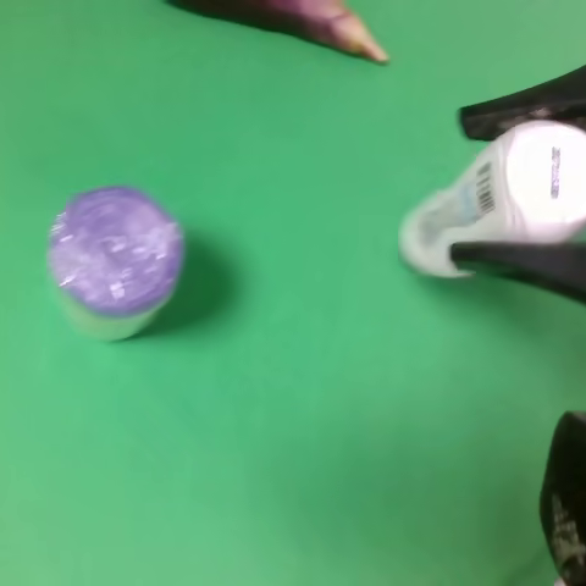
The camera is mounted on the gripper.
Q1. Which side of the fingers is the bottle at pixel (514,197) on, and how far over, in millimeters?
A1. Right by 117 mm.

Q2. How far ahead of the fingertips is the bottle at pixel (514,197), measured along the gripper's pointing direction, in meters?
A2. 0.182 m.

